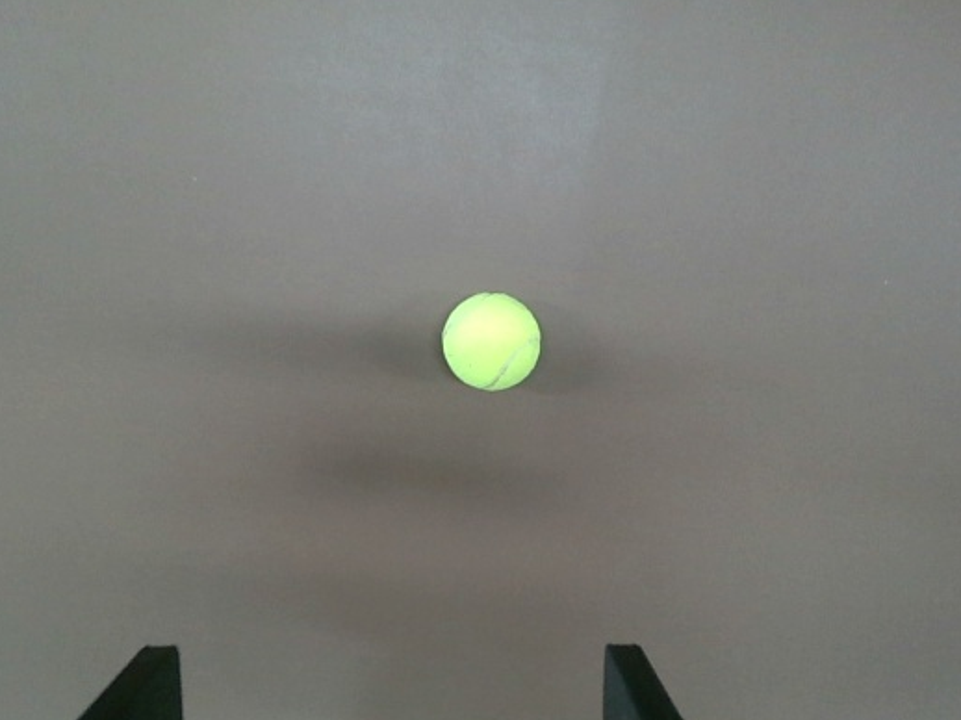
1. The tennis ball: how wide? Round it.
6cm.
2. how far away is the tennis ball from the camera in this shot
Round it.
47cm.
